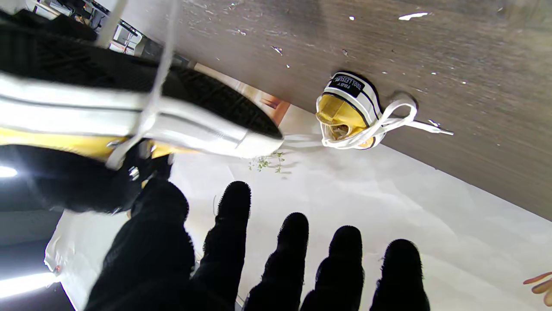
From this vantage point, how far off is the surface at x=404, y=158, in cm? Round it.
roughly 54cm
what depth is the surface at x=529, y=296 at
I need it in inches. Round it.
roughly 17in
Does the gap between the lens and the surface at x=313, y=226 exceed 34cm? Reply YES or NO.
YES
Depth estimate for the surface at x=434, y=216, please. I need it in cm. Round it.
roughly 51cm
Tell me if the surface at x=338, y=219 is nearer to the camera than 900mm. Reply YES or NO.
YES
